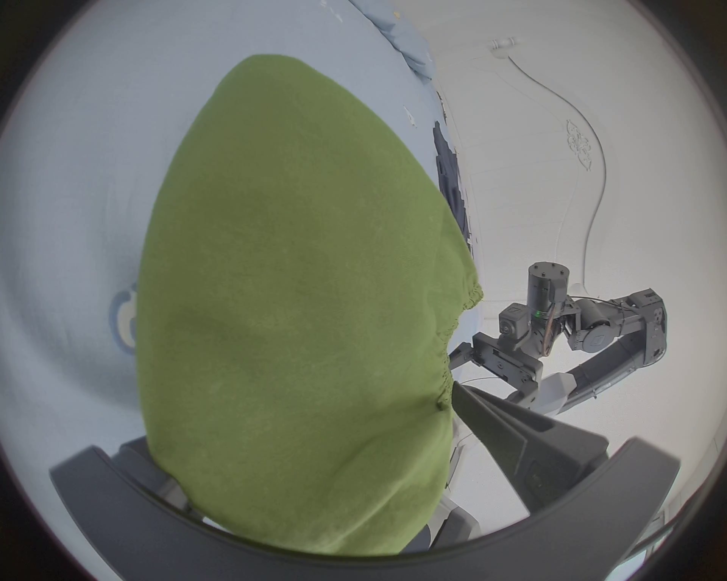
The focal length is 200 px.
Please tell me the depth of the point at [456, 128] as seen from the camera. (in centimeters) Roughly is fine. 68 centimeters
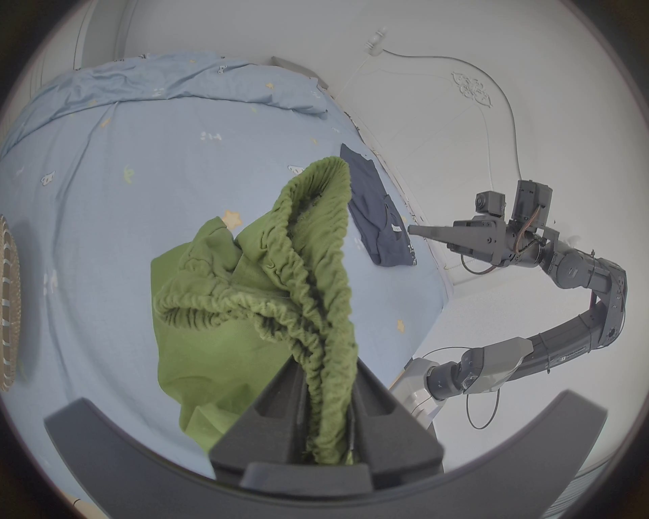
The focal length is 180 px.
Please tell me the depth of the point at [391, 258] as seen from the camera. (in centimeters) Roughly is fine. 47 centimeters
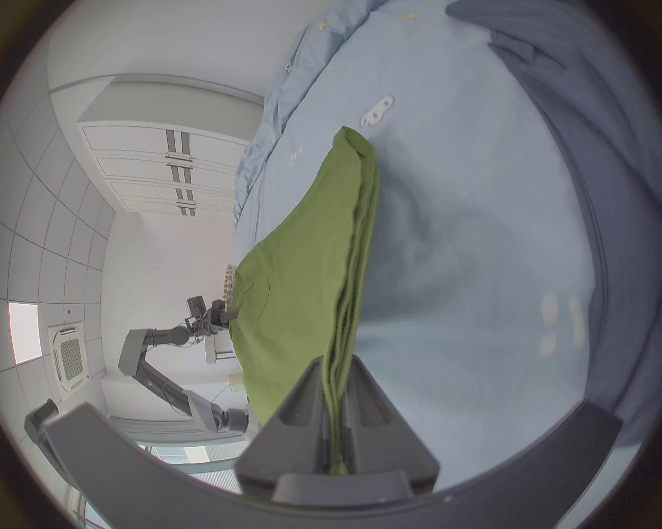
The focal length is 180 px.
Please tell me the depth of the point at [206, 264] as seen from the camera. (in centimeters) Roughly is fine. 250 centimeters
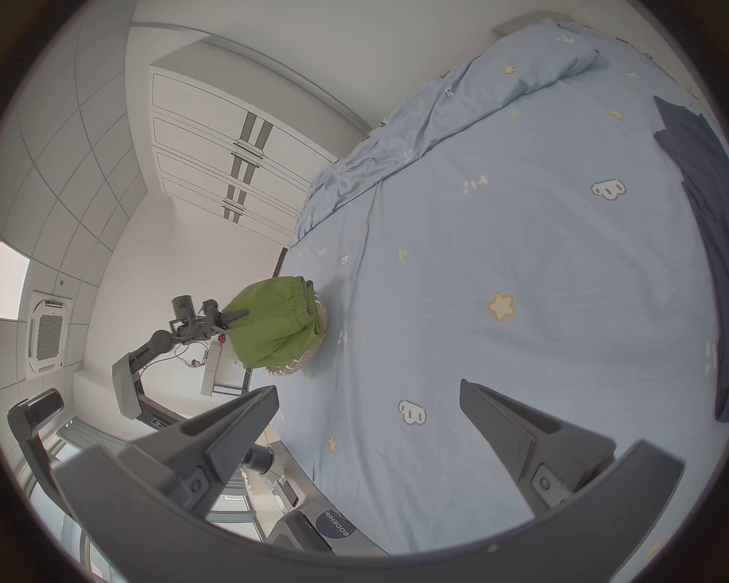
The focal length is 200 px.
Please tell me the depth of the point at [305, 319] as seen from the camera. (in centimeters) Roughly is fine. 43 centimeters
